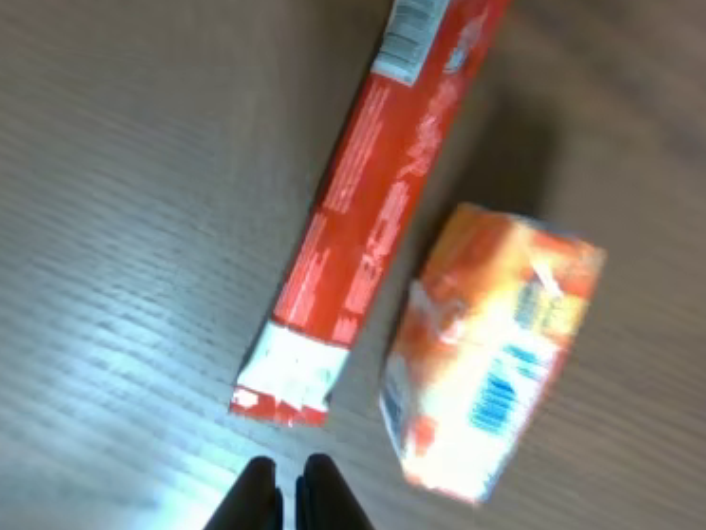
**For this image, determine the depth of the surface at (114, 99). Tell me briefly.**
The depth of the surface at (114, 99) is 18.5 centimeters.

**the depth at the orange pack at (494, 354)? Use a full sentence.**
Along the camera's viewing axis, the orange pack at (494, 354) is 16.1 centimeters out.

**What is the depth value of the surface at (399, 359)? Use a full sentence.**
The estimated depth of the surface at (399, 359) from the camera is 19.0 centimeters.

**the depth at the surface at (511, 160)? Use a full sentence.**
The distance between the lens and the surface at (511, 160) is 20.5 centimeters.

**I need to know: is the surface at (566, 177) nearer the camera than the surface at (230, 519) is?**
no

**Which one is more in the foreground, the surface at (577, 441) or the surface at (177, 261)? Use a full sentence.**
From the camera's viewpoint, the closer of the surface at (577, 441) and the surface at (177, 261) is the surface at (177, 261).

